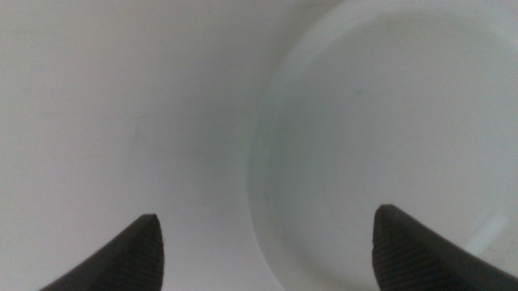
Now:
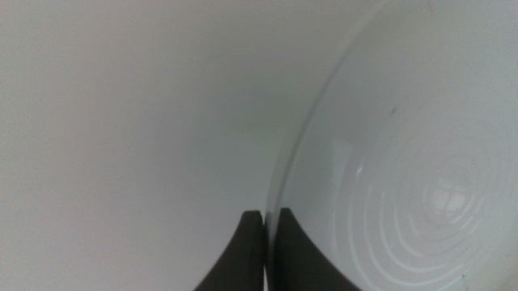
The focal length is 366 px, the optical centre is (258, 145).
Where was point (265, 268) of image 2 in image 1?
moved
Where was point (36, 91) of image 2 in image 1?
out of view
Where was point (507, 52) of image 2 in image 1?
out of view
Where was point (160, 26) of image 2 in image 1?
out of view
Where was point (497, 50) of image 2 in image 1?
out of view
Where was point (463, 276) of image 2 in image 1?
out of view
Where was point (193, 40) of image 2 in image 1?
out of view
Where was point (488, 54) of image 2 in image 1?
out of view
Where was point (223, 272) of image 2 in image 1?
on the gripper
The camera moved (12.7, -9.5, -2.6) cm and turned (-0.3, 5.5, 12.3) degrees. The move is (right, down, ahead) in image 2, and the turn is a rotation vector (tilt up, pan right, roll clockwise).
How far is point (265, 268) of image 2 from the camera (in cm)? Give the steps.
In image 1: it moved, so can't triangulate
Depth by eye ≈ 11.1 cm
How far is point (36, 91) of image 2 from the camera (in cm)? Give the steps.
In image 1: out of view, so can't triangulate
Depth by eye ≈ 20.6 cm
